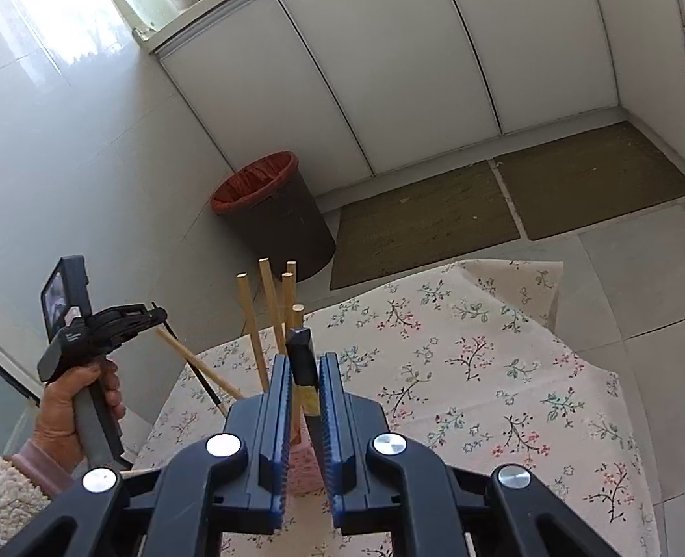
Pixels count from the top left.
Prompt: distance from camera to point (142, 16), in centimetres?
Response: about 85.6cm

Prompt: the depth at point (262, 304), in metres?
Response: about 1.116m

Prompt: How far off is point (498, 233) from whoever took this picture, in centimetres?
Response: about 89.8cm

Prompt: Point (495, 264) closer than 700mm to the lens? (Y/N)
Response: Y

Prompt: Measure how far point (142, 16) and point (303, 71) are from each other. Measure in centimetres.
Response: about 51.0cm

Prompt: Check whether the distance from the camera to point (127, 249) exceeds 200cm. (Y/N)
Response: N

